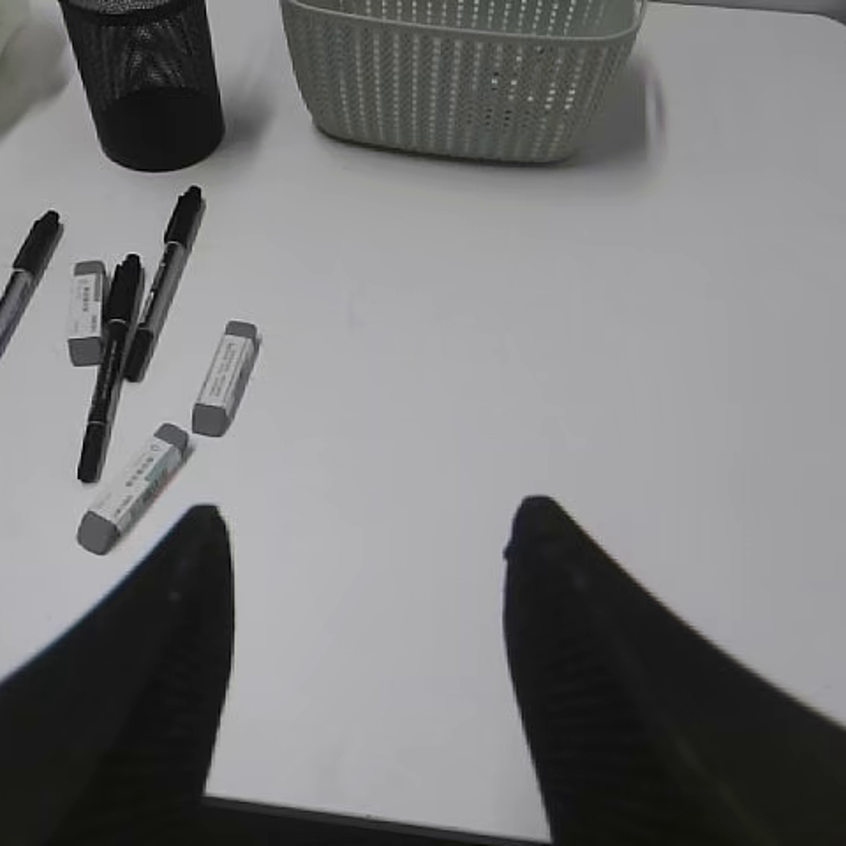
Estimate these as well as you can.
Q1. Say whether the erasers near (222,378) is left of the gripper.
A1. yes

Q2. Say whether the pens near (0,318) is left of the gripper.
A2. yes

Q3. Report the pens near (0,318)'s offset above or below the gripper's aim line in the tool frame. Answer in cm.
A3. down: 7.0 centimetres

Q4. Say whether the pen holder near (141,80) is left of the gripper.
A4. yes

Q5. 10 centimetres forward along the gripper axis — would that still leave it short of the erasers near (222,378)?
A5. yes

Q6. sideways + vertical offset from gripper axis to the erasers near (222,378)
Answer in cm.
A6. left: 6.5 centimetres; down: 8.6 centimetres

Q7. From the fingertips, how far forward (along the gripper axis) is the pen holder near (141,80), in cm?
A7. about 38.6 centimetres

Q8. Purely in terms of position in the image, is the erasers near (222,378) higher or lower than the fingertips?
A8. higher

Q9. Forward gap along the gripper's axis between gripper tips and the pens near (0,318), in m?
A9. about 0.306 metres

